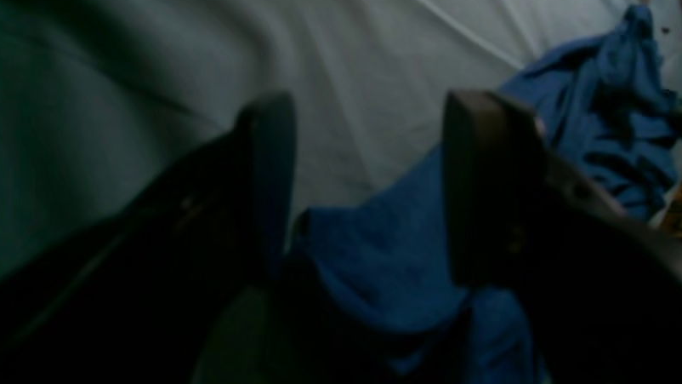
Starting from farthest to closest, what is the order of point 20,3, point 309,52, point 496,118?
point 309,52
point 20,3
point 496,118

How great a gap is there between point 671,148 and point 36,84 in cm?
67.2

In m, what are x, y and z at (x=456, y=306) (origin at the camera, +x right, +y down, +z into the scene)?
(0.070, 0.069, 0.280)

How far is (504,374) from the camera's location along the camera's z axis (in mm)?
298

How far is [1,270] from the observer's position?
18.2 cm

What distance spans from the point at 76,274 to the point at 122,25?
0.598ft

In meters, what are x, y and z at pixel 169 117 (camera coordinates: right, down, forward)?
(-0.080, -0.036, 0.223)

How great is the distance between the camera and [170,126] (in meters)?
0.22

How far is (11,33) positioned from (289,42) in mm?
130

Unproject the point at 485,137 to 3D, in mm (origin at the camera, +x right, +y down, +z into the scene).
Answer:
(28, -11, 87)

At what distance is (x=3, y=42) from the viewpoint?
0.19m

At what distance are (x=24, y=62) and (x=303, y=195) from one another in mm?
139

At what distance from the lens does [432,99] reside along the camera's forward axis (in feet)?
1.11

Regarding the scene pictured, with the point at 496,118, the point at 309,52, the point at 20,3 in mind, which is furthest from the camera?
the point at 309,52

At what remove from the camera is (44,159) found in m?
0.19

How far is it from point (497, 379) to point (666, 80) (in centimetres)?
62.2

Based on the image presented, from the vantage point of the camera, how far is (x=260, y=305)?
23.8 cm

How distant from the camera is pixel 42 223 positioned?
0.19m

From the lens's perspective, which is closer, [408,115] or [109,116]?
[109,116]

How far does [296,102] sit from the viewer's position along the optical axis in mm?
267

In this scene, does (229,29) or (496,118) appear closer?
(496,118)

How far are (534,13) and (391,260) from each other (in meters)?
0.32
